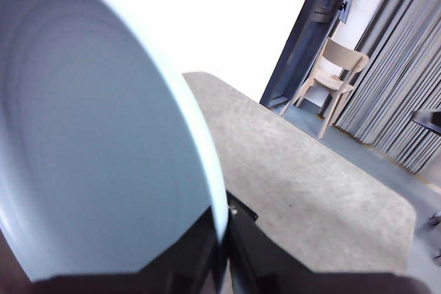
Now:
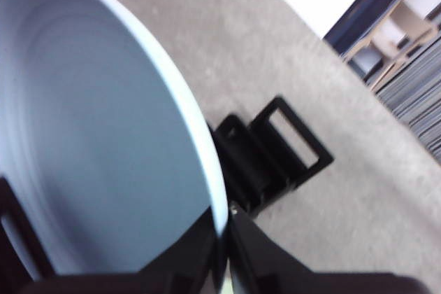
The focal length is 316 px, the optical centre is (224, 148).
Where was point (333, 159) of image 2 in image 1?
[256, 216]
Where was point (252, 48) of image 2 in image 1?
hidden
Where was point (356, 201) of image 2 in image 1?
[300, 245]
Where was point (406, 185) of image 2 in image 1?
[351, 214]
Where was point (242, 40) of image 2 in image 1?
hidden
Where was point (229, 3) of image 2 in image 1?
hidden
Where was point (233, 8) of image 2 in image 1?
hidden
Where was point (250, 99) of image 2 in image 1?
hidden
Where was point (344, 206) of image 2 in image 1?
hidden
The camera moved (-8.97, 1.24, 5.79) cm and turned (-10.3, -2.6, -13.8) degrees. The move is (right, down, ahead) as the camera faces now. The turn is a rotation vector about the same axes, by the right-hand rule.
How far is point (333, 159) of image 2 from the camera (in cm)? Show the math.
Match in image 1: (256, 216)
Lens distortion: small
Corrected for the turn = (256, 216) rotated by (10.3, 2.6, 13.8) degrees = (259, 166)
Parallax in x = 259 - 333 = -74 px
Pixels from centre = 259 - 224 = 35 px
Depth = (focal length · move right - pixels from centre · move ahead) / parallax = (316 · (-8.97) - 35 · 5.79) / (-74) = (-2834.52 - 202.65) / (-74) = -3037.17 / (-74) = 41.0 cm
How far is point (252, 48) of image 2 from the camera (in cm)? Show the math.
Match in image 1: hidden, so can't triangulate
Depth by eye ≈ 66.9 cm
